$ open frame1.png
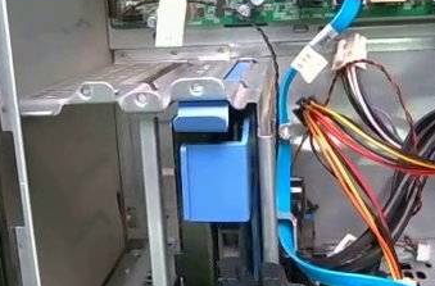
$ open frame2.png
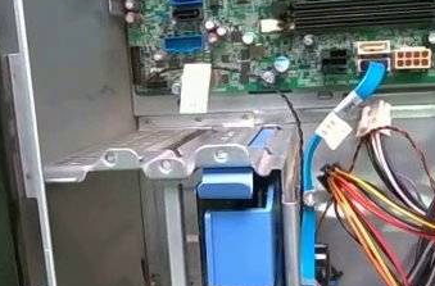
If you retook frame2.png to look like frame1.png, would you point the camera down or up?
Down
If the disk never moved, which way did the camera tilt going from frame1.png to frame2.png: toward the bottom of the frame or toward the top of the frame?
Toward the top of the frame
